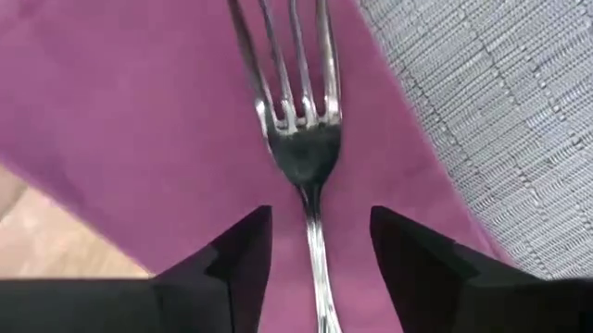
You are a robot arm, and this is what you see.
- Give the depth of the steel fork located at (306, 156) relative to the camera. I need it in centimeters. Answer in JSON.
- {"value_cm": 11.1}
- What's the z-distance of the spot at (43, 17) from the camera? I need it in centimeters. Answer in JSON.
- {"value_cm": 9.7}
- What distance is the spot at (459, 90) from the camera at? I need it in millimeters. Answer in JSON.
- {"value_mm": 110}
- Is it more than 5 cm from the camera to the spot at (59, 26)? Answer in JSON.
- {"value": true}
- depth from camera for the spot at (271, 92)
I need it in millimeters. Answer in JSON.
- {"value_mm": 107}
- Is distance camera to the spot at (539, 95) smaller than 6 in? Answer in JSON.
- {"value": true}
